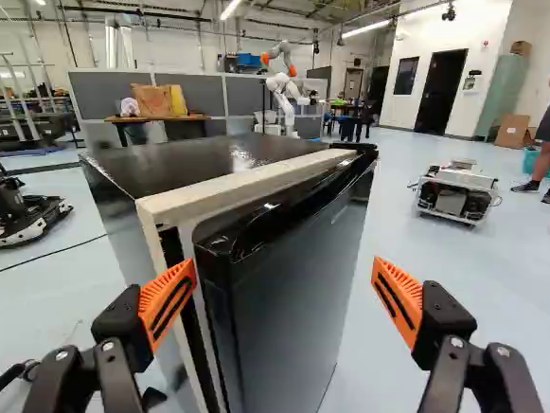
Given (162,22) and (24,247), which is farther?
(162,22)

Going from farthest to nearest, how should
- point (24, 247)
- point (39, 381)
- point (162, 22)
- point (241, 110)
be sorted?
point (162, 22) → point (241, 110) → point (24, 247) → point (39, 381)

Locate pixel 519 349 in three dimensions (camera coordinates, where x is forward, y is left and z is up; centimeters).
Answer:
(84.6, -101.6, -59.3)

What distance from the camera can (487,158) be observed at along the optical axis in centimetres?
385.9

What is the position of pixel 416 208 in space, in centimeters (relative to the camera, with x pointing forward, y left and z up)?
(198.5, -128.1, -2.2)

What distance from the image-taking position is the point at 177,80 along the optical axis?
2.651m

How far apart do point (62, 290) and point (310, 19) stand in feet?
28.499

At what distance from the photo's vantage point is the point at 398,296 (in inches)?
5.32

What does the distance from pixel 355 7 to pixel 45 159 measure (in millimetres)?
8881

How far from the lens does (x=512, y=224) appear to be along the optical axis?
1801 mm

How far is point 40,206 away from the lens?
1.832 metres

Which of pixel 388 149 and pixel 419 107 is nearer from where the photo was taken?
pixel 388 149

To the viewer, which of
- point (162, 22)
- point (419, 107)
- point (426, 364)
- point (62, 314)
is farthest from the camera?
point (419, 107)

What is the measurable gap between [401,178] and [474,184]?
46.30 inches

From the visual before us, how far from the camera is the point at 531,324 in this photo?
948 mm

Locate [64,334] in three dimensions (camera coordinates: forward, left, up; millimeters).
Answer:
(961, 901, -551)

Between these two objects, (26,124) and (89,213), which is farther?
(26,124)

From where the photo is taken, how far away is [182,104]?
8.103 feet

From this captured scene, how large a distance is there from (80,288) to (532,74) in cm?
838.9

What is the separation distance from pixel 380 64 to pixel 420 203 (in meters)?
8.040

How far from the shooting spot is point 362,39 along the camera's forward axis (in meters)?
7.361

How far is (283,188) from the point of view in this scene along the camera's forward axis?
12.67 inches

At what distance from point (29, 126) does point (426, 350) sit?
6.421m
